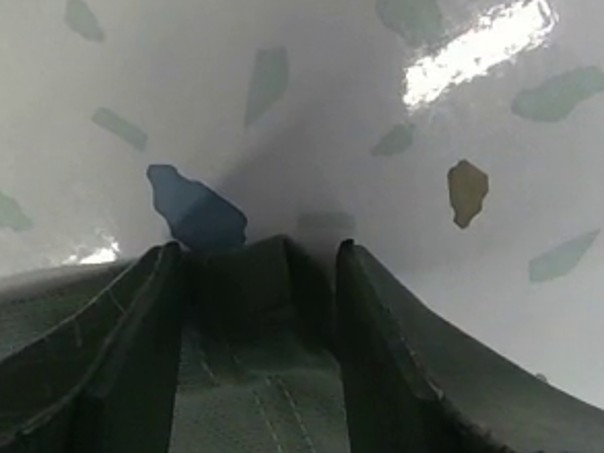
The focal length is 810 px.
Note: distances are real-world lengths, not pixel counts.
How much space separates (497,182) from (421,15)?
3.4 centimetres

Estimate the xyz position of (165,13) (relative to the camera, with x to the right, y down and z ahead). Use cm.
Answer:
(-2.3, -3.6, 13.3)

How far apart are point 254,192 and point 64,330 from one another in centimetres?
5.4

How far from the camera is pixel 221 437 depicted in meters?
0.17

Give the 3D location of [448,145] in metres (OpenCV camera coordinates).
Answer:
(0.026, -0.015, 0.145)

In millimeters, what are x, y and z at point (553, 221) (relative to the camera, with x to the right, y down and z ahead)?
(46, -1, 152)

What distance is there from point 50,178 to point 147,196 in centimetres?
1.8

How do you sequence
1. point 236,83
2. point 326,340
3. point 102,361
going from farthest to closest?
point 326,340 → point 236,83 → point 102,361

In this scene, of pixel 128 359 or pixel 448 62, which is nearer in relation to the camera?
pixel 128 359

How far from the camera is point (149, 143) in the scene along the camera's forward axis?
0.466ft

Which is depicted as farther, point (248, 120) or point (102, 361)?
point (248, 120)

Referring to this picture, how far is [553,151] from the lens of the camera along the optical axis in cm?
14.6

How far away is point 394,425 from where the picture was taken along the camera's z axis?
3.38 inches

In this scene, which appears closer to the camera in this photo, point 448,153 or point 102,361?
point 102,361

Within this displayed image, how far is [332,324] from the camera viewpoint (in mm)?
157

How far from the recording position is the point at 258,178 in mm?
146

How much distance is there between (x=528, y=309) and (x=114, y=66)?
0.296 feet

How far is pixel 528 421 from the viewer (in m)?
0.07

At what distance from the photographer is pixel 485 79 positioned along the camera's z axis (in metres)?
0.14

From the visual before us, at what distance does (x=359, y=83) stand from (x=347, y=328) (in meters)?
0.04

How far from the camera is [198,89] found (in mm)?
138

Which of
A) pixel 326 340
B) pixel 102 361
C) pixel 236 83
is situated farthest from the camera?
pixel 326 340
